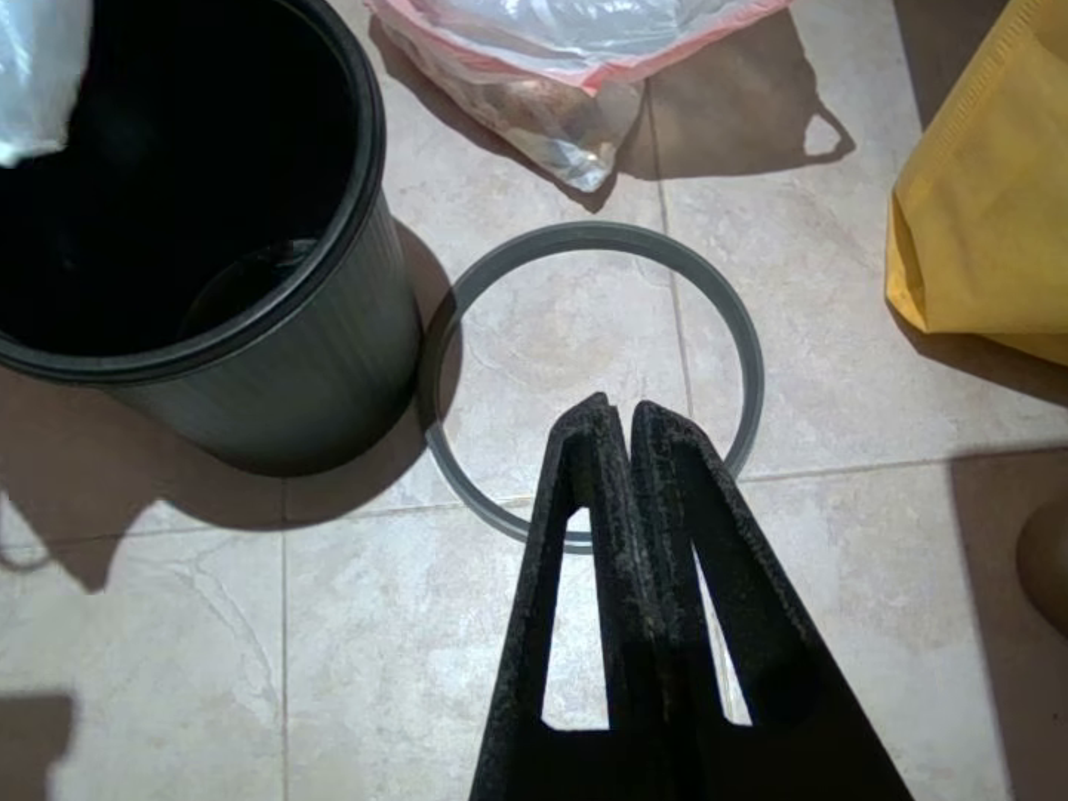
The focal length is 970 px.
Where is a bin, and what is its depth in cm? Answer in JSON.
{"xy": [274, 378], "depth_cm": 52.3}
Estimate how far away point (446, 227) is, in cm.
75.1
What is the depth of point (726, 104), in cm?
76.6
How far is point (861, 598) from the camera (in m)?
0.662
